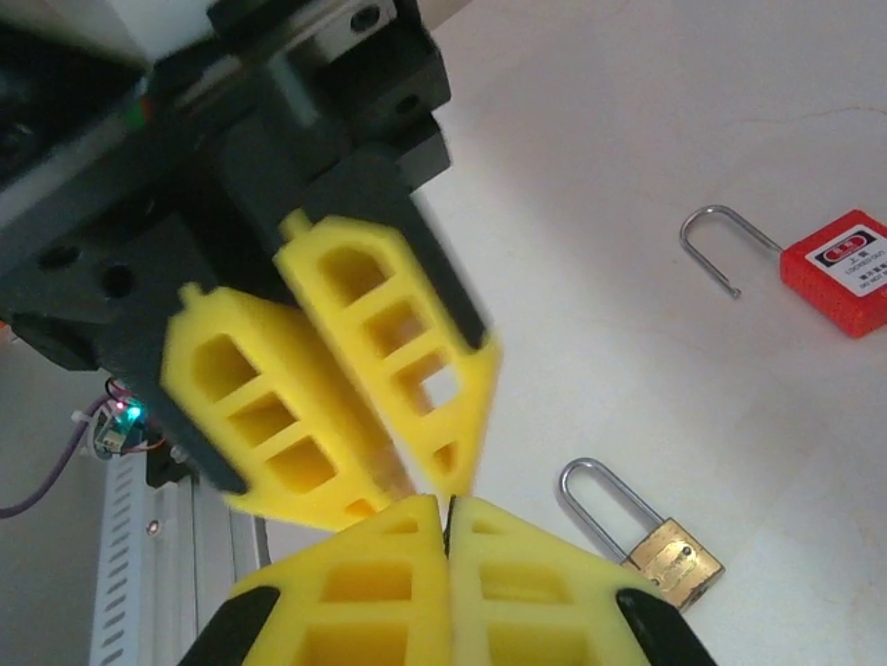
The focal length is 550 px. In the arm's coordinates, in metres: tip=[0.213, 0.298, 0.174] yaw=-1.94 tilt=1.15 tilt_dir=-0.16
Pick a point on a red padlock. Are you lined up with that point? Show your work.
Red padlock: pixel (841, 271)
Where the gripper would land, going straight down: (621, 640)
Error right in the picture ≈ 0.120 m
Error up in the picture ≈ 0.129 m
Picture right, in the arm's axes = (cos(yaw), sin(yaw)) = (cos(-1.94), sin(-1.94)) = (-0.361, -0.933)
Picture up, in the arm's axes = (-sin(yaw), cos(yaw)) = (0.933, -0.361)
Move = error right × picture right + error up × picture up = 0.120 × (-0.361, -0.933) + 0.129 × (0.933, -0.361) = (0.077, -0.159) m
New position = tip + move = (0.213, 0.298) + (0.077, -0.159) = (0.290, 0.139) m
Distance to move = √(0.077² + (-0.159)²) = 0.177 m
Lined up (within 0.02 m)? 0.177 ≥ 0.02, so no
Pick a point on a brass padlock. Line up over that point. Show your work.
Brass padlock: pixel (672, 558)
Where the gripper would land, going straight down: (621, 640)
Error right in the picture ≈ 0.026 m
Error up in the picture ≈ 0.025 m
Picture right, in the arm's axes = (cos(yaw), sin(yaw)) = (cos(-1.94), sin(-1.94)) = (-0.361, -0.933)
Picture up, in the arm's axes = (-sin(yaw), cos(yaw)) = (0.933, -0.361)
Move = error right × picture right + error up × picture up = 0.026 × (-0.361, -0.933) + 0.025 × (0.933, -0.361) = (0.014, -0.033) m
New position = tip + move = (0.213, 0.298) + (0.014, -0.033) = (0.227, 0.265) m
Distance to move = √(0.014² + (-0.033)²) = 0.036 m
Lined up to begin with (within 0.02 m)? 0.036 ≥ 0.02, so no
